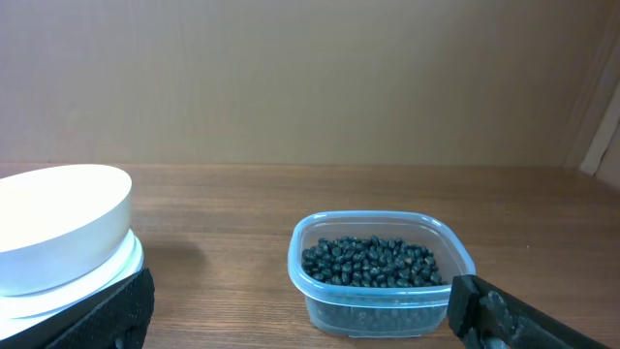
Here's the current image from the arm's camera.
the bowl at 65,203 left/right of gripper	Left.
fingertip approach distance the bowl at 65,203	25.4 cm.
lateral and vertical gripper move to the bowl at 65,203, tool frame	29.4 cm left; 11.7 cm down.
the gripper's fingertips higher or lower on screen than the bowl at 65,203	Lower.
